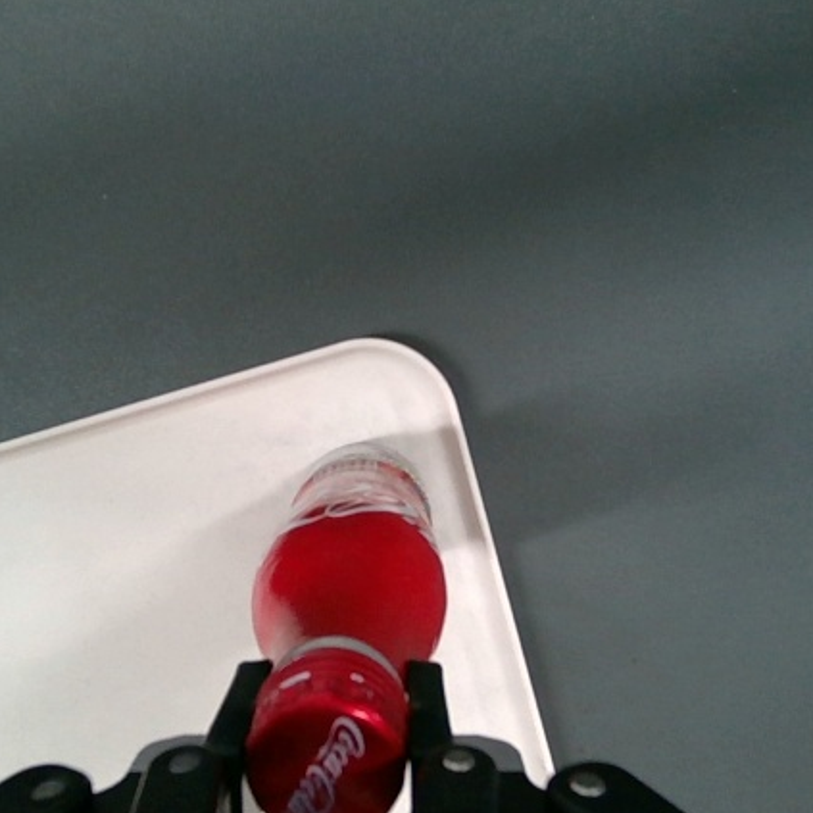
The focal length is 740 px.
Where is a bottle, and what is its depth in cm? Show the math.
Position in the image: (348, 594)
Edge pixels: (256, 638), (435, 645)
Apparent size = √((435 − 256)² + (645 − 638)²) = 179 px
Real size ≈ 4.2 cm
Depth = focal length × real size / apparent size = 740 × 4.2 / 179 = 17.4 cm
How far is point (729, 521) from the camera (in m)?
0.305
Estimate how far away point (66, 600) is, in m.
0.312
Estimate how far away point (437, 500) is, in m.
0.302
